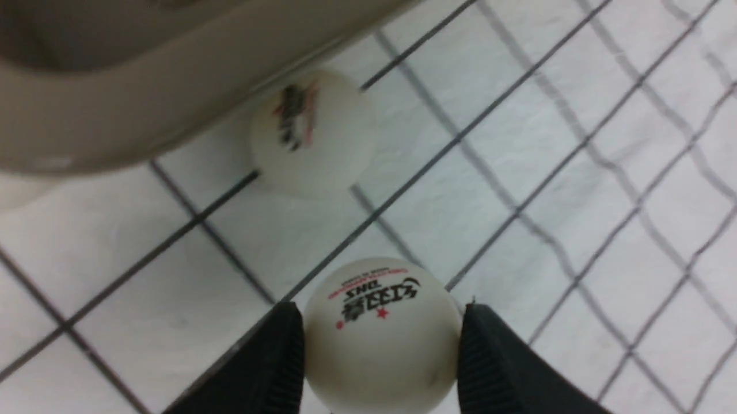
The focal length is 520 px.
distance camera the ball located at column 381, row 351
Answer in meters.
About 0.110 meters.
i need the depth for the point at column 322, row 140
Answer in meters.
I'd say 0.154 meters.
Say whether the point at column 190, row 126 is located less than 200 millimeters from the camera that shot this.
yes
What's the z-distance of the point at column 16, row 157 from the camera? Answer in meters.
I'd estimate 0.080 meters.
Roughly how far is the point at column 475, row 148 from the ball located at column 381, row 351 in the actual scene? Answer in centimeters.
The distance is about 12.5 centimeters.
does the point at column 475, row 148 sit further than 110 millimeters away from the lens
yes
